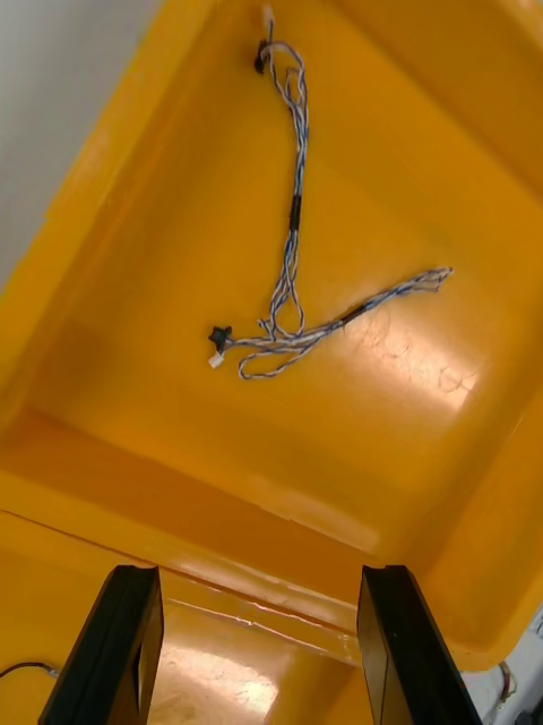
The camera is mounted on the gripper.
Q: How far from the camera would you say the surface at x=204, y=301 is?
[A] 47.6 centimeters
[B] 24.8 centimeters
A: B
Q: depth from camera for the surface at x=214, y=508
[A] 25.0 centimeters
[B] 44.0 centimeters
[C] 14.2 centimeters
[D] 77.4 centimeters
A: A
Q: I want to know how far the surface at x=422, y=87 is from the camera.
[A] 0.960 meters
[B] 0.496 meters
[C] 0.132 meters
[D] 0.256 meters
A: D
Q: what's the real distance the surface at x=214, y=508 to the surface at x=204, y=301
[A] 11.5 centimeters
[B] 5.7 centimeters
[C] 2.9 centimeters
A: A
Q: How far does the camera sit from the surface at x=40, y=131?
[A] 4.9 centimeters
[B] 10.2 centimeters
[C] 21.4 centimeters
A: C
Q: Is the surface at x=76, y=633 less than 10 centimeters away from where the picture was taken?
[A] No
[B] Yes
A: A
